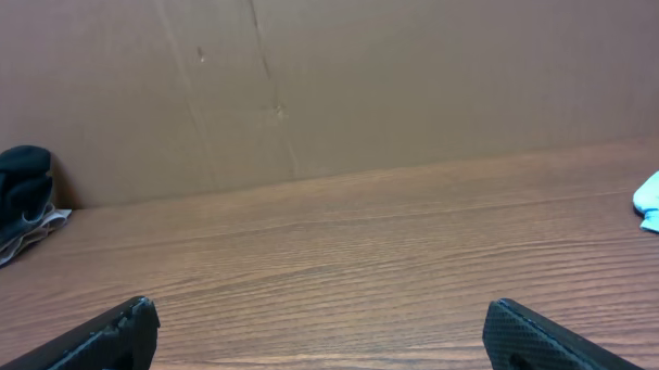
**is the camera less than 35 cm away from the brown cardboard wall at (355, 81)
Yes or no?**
no

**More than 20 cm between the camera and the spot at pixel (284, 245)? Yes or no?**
yes

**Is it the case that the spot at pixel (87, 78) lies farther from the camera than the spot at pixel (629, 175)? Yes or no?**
yes

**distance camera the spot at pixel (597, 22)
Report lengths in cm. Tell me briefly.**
51.5 cm or so.

